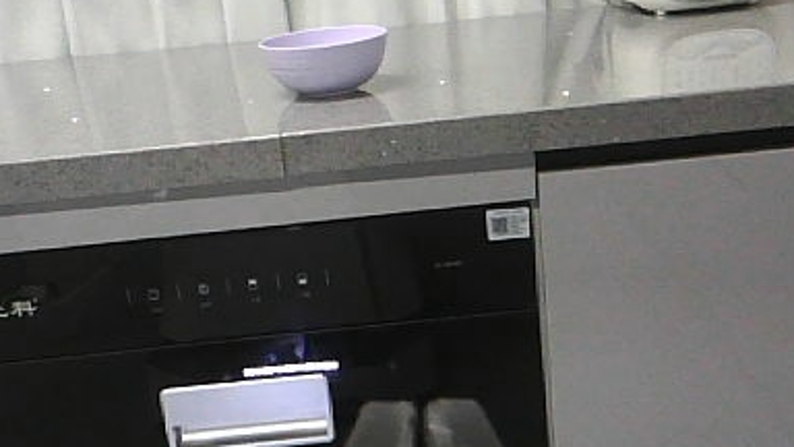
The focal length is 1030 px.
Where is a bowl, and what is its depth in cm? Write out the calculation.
Location: (315, 61)
Edges: (269, 67), (380, 56)
Size in the image = sqrt((380 - 269)^2 + (67 - 56)^2) = 112 px
True size ≈ 11.2 cm
Distance from the camera = focal length * true size / size in the image = 1030 * 11.2 / 112 = 103.0 cm
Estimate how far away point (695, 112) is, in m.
0.92
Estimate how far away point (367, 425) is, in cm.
10.8
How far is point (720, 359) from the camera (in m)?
1.01
